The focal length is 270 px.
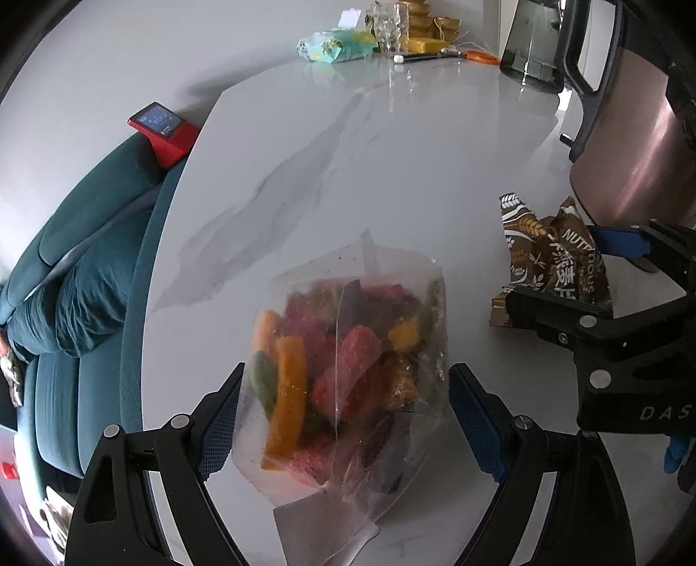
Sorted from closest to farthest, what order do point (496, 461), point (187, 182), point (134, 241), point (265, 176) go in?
point (496, 461)
point (265, 176)
point (187, 182)
point (134, 241)

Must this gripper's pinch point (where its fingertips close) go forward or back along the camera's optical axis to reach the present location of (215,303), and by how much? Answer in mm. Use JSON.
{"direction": "forward", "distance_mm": 34}

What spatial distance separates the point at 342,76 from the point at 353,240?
0.39 meters

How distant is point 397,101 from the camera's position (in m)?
0.27

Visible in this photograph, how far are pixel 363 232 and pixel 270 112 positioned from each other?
0.915 feet

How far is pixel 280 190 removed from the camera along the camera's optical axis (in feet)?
0.69

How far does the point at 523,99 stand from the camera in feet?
0.92

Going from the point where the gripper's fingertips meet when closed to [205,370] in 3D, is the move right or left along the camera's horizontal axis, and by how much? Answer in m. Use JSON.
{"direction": "left", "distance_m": 0.089}

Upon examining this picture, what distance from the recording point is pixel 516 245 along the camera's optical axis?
130 millimetres

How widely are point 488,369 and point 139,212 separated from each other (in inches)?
32.90

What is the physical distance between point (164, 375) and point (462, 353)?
188mm

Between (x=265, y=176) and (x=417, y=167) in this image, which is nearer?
(x=417, y=167)

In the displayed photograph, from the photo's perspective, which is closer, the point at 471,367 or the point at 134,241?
the point at 471,367

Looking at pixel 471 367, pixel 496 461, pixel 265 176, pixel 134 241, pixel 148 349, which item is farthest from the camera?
pixel 134 241

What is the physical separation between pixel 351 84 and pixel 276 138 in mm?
183

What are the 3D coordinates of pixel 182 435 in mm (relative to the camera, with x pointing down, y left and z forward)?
(42, 50, 60)

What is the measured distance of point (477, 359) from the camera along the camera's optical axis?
127mm

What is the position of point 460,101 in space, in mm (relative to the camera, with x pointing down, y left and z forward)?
(-256, -147, 266)

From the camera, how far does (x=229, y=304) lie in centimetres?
16.3

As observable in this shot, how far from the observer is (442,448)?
10.8cm

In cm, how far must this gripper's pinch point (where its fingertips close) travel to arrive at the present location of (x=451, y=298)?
6.8

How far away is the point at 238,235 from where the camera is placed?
19.1 centimetres

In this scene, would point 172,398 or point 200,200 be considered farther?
point 200,200

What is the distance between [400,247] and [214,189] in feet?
0.64

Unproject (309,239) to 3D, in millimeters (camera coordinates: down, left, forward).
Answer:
(-37, 27, 178)

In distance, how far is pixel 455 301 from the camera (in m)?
0.14

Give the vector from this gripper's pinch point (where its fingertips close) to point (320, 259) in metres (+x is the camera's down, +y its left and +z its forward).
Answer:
(-0.056, 0.019, 0.038)
